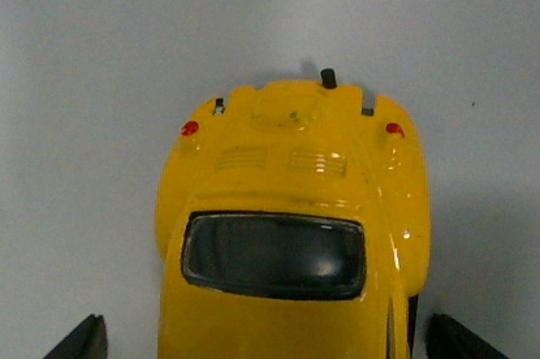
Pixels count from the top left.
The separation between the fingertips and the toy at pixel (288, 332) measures 29 millimetres.
